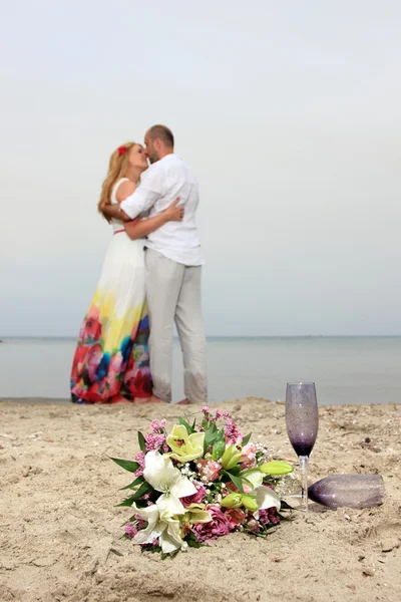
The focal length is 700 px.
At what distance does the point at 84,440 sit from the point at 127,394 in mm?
2043

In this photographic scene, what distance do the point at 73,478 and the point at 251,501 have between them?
122 centimetres

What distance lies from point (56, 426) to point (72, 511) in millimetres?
2100

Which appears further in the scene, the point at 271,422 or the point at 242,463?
the point at 271,422

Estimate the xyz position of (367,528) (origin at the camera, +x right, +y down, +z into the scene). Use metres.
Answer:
(0.52, 0.71, 2.18)

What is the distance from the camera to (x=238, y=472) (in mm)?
2109

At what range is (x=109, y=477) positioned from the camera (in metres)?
3.03

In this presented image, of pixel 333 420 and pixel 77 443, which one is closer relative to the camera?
pixel 77 443

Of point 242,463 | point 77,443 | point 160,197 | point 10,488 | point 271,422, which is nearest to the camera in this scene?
point 242,463

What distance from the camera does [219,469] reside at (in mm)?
2053

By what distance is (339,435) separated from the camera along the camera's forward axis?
13.0 ft

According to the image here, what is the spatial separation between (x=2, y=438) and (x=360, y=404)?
294cm

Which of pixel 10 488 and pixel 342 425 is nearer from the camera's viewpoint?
pixel 10 488

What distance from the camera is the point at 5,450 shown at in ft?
11.7

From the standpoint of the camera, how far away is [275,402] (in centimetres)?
560

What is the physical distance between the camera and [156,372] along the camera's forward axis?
577cm

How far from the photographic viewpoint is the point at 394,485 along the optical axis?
2.77 m

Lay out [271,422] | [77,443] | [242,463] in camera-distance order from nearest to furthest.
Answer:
1. [242,463]
2. [77,443]
3. [271,422]

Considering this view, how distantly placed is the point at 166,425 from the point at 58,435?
71 cm

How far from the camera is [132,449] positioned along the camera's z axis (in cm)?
359

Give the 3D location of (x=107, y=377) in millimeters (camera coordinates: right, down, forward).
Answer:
(-776, 642, 5832)

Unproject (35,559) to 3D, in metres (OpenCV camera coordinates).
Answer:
(-0.49, 0.77, 2.07)

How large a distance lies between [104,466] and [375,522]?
55.7 inches
